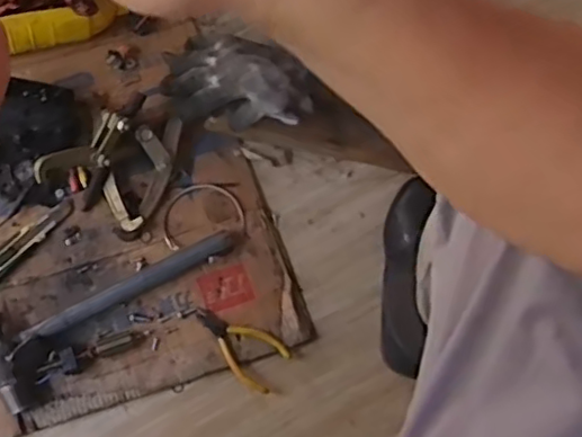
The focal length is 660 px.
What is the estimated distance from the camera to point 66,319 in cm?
75.0

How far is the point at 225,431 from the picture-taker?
793 mm

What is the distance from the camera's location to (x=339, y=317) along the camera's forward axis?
2.826ft

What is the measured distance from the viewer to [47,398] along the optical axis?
755mm

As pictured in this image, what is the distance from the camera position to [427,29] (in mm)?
274

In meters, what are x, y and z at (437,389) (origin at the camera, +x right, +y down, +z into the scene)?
(0.087, 0.109, 0.478)

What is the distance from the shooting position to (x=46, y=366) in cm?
74.9

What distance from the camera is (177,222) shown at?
0.836m

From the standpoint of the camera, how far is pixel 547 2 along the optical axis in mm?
1173

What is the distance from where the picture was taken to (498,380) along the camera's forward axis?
441 mm

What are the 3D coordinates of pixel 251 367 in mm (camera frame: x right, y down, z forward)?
(-53, 175, 811)

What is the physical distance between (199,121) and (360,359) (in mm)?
354

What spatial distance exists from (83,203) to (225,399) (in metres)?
0.291

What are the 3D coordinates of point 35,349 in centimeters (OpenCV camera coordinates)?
(-29.8, 15.6, 74.1)

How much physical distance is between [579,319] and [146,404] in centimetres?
52.1

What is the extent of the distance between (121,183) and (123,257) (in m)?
0.100

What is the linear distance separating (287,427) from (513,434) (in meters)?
0.408

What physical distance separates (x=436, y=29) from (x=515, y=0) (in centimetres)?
95.0
